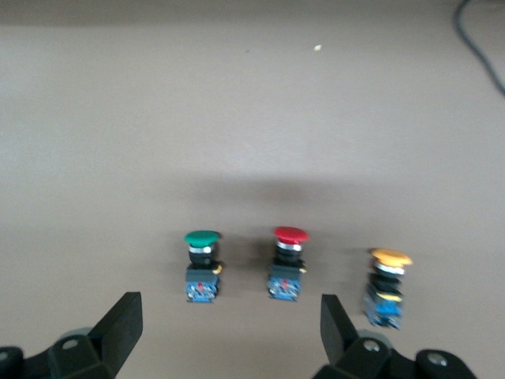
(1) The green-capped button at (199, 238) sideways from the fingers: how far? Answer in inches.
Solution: left by 1.9 in
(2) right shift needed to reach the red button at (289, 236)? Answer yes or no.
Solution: yes
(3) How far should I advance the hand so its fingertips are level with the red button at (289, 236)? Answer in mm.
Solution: 167 mm
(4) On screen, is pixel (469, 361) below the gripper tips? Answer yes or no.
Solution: yes
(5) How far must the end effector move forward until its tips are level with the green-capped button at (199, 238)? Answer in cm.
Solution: 17.8 cm
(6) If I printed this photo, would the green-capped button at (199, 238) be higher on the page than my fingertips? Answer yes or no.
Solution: yes
